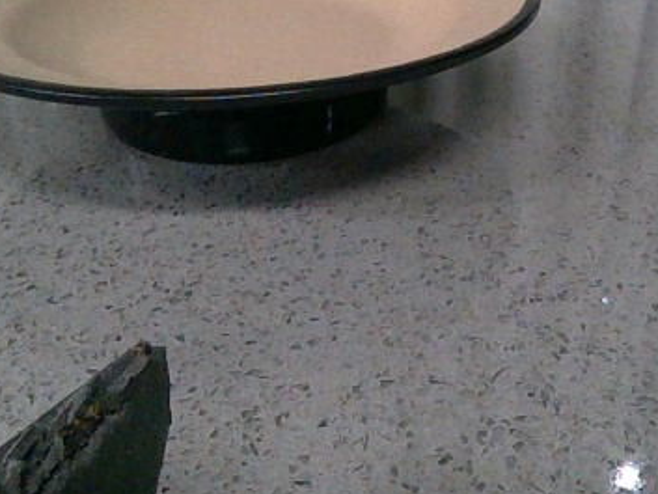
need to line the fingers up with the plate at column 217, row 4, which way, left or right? Left.
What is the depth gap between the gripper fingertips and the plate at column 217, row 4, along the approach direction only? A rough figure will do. 10 in.
